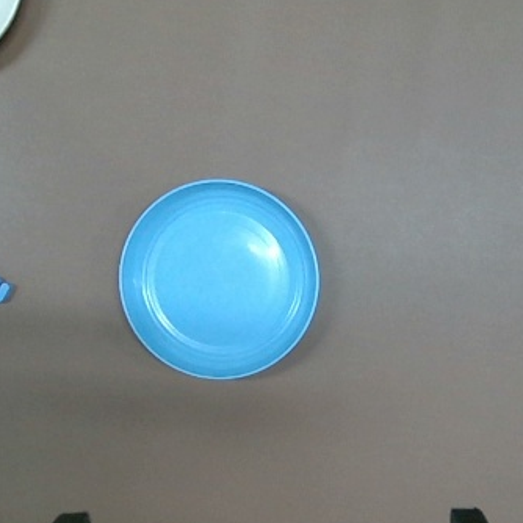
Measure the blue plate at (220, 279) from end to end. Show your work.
Actual span ≈ 19.7 cm
Endpoints: (148, 208), (290, 349)
Span in the image = √((290 - 148)² + (349 - 208)²) = 200 px
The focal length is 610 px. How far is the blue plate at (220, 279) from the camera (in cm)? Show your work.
Distance = focal length × actual span / span in the image = 610 × 19.7 / 200 = 60.1 cm
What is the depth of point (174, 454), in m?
0.636
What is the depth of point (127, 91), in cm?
61.2
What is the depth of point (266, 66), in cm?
60.9
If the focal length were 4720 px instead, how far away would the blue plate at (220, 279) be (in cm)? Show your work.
Distance = focal length × actual span / span in the image = 4720 × 19.7 / 200 = 464.9 cm
